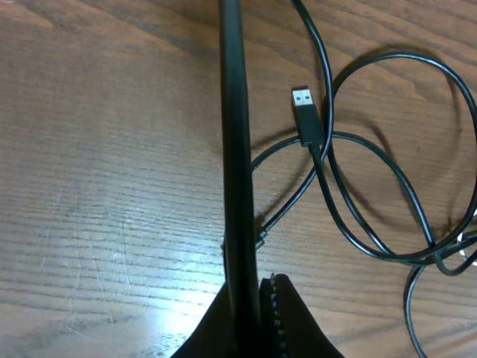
| the black USB plug width, estimated (cm) | 1.6 |
| length (the black USB plug) (cm) | 4.1 |
